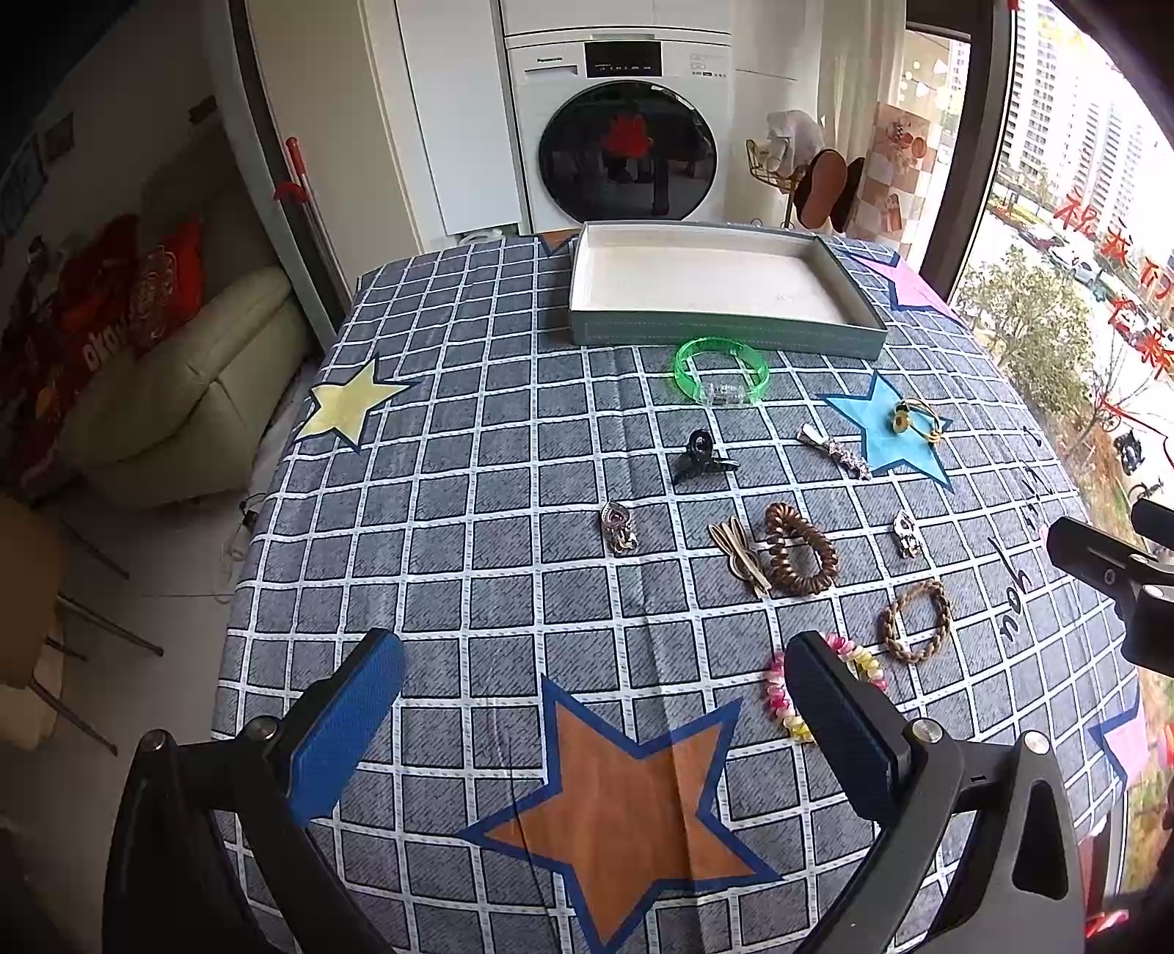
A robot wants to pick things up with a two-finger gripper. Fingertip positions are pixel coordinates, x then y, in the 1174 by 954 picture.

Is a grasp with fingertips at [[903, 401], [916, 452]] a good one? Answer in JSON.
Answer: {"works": true}

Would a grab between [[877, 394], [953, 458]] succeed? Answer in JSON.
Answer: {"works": true}

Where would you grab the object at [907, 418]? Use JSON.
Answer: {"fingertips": [[891, 440], [917, 412]]}

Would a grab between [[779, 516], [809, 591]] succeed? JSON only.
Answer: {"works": false, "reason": "too_narrow"}

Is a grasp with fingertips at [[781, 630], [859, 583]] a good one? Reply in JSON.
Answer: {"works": false, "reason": "misses"}

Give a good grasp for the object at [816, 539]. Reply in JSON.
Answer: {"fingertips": [[750, 567], [832, 535]]}

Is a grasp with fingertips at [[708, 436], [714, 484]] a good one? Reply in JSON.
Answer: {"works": true}

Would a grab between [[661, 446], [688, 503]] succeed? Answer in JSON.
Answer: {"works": false, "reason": "misses"}

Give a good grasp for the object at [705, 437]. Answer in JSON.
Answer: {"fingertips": [[715, 432], [718, 492]]}

